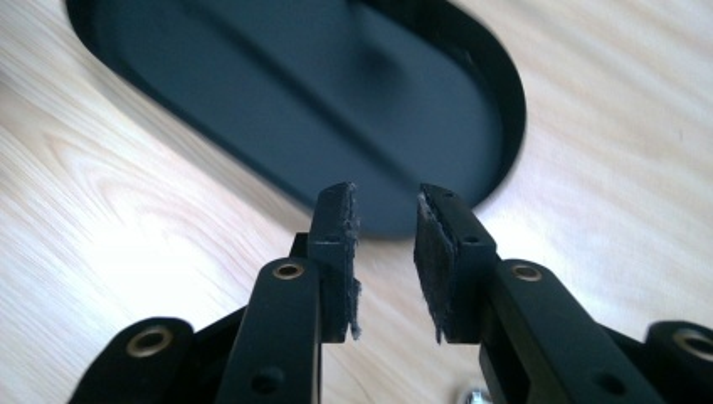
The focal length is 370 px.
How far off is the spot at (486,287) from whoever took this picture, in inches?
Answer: 2.9 inches
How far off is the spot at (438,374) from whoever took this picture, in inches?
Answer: 7.8 inches
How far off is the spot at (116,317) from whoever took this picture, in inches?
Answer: 7.8 inches
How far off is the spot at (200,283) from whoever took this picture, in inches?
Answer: 8.0 inches
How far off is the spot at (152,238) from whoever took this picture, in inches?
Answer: 8.2 inches
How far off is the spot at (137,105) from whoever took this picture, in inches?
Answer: 9.0 inches
